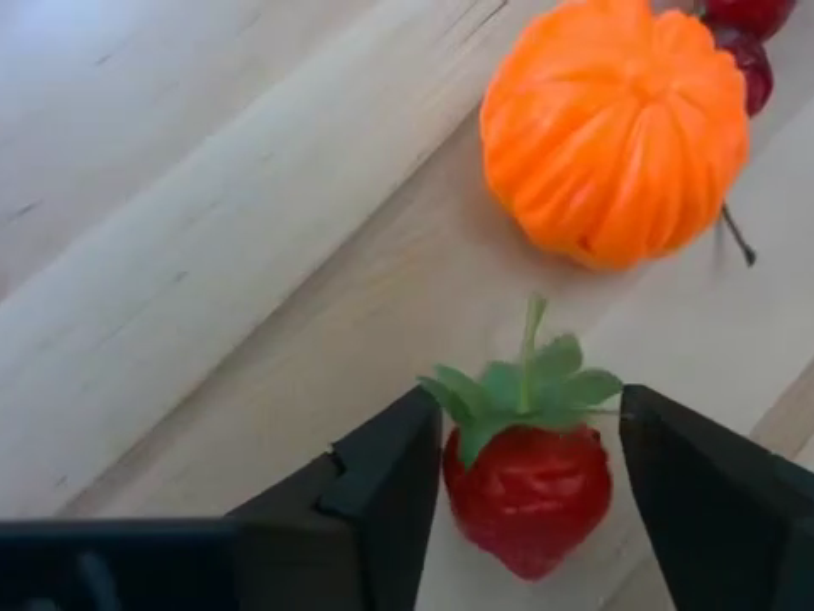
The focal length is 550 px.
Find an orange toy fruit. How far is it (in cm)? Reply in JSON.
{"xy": [616, 121], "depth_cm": 9.1}
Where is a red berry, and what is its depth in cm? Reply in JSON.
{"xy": [529, 498], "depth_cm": 9.9}
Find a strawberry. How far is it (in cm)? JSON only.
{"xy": [524, 455], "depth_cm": 10.1}
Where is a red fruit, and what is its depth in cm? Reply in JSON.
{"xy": [755, 60], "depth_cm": 11.9}
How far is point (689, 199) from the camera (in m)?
0.099
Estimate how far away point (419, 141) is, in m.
0.124
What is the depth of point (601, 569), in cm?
11.9
